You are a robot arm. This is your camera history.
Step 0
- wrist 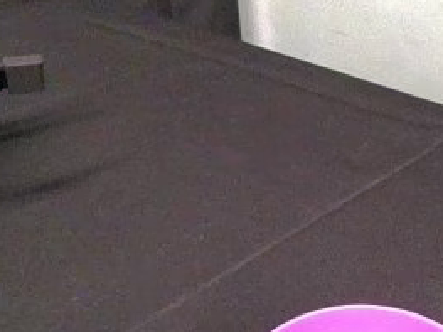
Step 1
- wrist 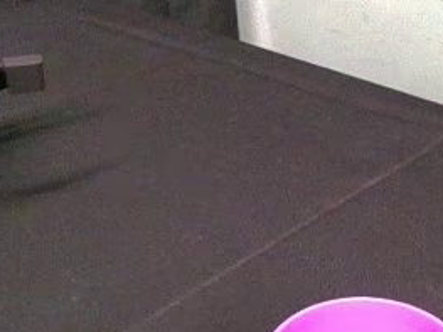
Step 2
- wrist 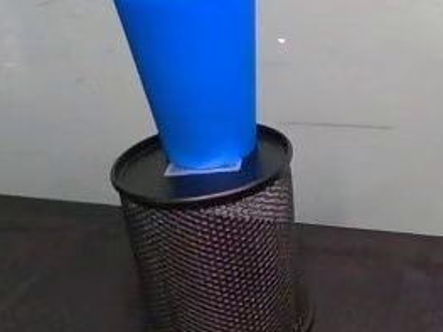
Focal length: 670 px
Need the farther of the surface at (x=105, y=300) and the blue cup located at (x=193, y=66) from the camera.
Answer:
The surface at (x=105, y=300).
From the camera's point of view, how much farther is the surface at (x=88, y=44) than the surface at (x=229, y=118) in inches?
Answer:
19.2 inches.
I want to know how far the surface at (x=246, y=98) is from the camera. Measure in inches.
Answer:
11.9 inches.
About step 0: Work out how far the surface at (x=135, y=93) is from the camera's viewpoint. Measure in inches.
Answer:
22.3 inches.
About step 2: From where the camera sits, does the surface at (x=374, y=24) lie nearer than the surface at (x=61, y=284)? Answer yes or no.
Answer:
No.
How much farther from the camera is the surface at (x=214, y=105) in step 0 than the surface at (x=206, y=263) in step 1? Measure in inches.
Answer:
7.3 inches.
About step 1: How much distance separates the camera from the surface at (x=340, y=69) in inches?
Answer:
38.4 inches.
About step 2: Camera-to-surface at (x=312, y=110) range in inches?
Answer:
27.5 inches.
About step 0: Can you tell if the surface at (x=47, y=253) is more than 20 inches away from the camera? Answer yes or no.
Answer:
No.
